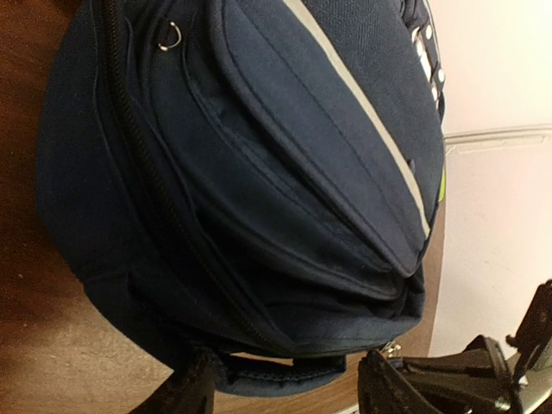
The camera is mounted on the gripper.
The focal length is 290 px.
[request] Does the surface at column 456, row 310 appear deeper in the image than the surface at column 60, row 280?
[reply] yes
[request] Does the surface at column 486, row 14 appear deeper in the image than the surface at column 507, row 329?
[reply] no
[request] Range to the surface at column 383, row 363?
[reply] 7.9 centimeters
